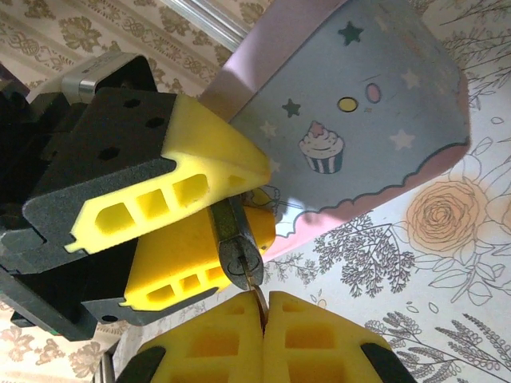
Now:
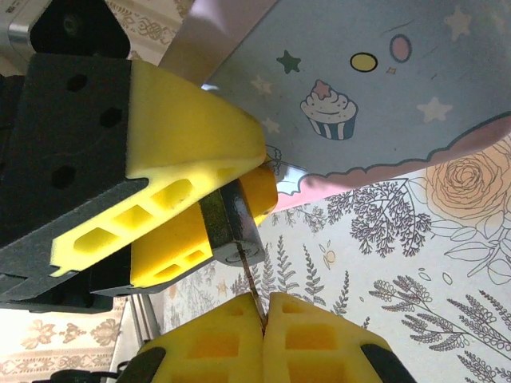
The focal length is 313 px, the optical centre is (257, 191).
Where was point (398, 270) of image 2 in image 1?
[387, 307]
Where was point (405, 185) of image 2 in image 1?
[389, 229]
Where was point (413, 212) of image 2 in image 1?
[397, 252]
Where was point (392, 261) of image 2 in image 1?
[381, 299]
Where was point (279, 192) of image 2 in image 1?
moved
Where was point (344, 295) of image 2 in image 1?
hidden
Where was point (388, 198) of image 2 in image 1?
[375, 242]
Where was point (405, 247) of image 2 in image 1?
[392, 285]
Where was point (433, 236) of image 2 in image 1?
[417, 270]
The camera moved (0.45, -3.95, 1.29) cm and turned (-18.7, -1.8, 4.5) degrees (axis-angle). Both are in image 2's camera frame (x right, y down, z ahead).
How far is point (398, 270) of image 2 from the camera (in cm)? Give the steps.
Match in image 1: (387, 307)
Lens distortion: small
Without the rotation = (387, 307) rotated by (18.7, 1.8, -4.5) degrees = (395, 191)
Shift in y = 191 - 270 = -79 px
Pixels from centre = 191 - 191 = 0 px
Depth = (focal length × move down - pixels from centre × move ahead) / shift = (313 × (-3.95) - 0 × 1.29) / (-79) = (-1236.35 - 0) / (-79) = -1236.35 / (-79) = 15.6 cm
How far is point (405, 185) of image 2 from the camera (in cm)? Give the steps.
Match in image 1: (389, 229)
Lens distortion: small
Without the rotation = (389, 229) rotated by (18.7, 1.8, -4.5) degrees = (402, 114)
Shift in y = 114 - 185 = -71 px
Pixels from centre = 114 - 191 = -77 px
Depth = (focal length × move down - pixels from centre × move ahead) / shift = (313 × (-3.95) - (-77) × 1.29) / (-71) = (-1236.35 - (-99.33)) / (-71) = -1137.02 / (-71) = 16.0 cm
